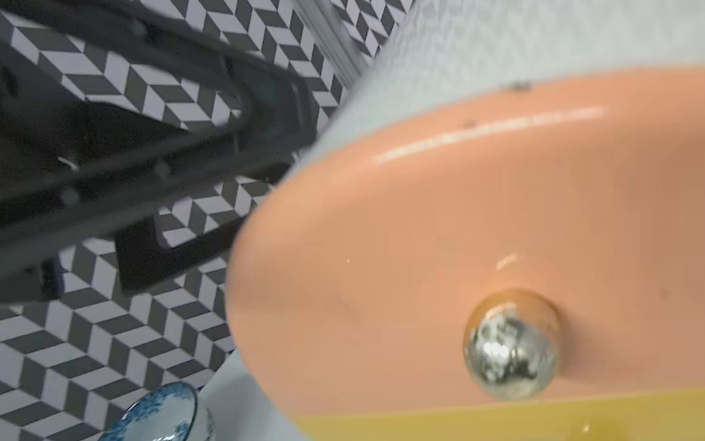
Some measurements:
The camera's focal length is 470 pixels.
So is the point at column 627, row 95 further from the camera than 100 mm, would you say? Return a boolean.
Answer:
false
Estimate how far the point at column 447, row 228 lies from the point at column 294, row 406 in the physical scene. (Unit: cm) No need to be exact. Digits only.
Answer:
11
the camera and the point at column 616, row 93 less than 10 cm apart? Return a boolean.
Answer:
true
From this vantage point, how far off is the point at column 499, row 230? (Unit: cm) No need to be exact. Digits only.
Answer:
8
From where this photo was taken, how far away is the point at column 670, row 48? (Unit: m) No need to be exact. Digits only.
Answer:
0.06
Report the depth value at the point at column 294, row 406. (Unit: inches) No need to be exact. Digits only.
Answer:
6
